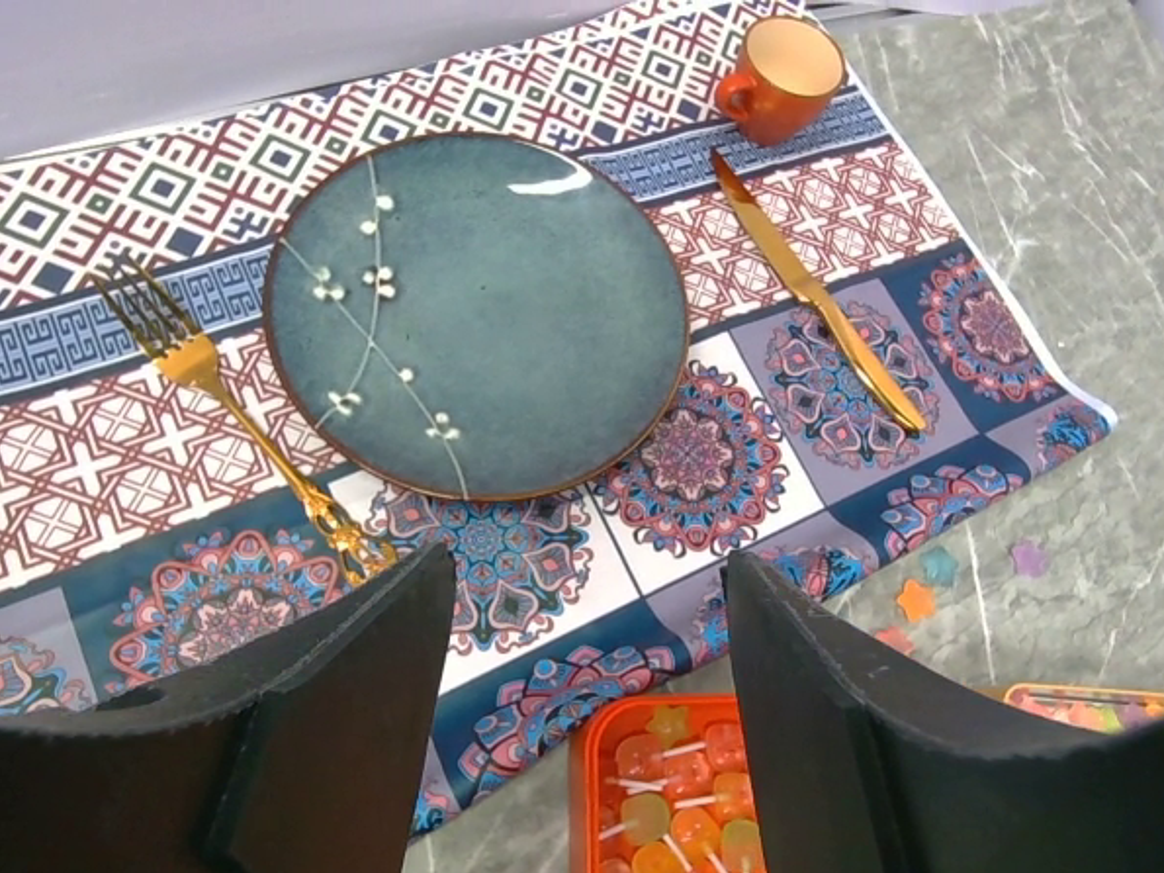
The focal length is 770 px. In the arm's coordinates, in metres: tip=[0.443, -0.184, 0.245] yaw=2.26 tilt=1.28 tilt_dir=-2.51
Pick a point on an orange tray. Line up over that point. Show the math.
Orange tray: pixel (625, 719)
Where the gripper would land: (509, 693)
Gap right in the image ~ 0.051 m
Gap up in the image ~ -0.011 m
Image right, in the arm's axes = (cos(yaw), sin(yaw)) = (cos(2.26), sin(2.26)) = (-0.636, 0.772)
Image up, in the arm's axes = (-sin(yaw), cos(yaw)) = (-0.772, -0.636)
Move = gap right * image right + gap up * image up = 0.051 * (-0.636, 0.772) + (-0.011) * (-0.772, -0.636) = (-0.024, 0.046) m
New position = tip + move = (0.443, -0.184) + (-0.024, 0.046) = (0.419, -0.138) m
Length of the move = sqrt((-0.024)**2 + 0.046**2) = 0.052 m
Already lined up (within 0.02 m)? 0.052 >= 0.02, so no
